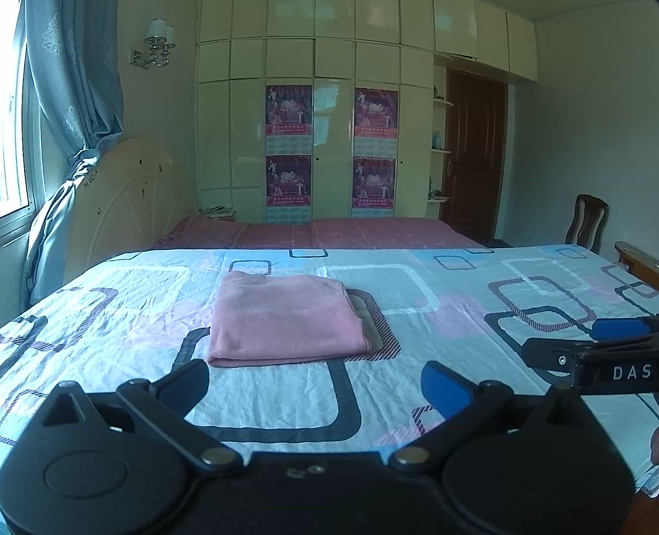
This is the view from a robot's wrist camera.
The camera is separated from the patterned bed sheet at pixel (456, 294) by 0.711 meters.
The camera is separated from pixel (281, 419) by 0.360 meters.
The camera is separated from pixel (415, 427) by 0.355 meters.
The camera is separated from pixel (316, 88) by 2.481 meters.
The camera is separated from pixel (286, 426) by 0.348 meters.
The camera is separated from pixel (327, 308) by 0.571 meters.
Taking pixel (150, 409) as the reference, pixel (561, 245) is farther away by 1.017 meters.
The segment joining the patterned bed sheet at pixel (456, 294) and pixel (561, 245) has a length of 0.772 meters.
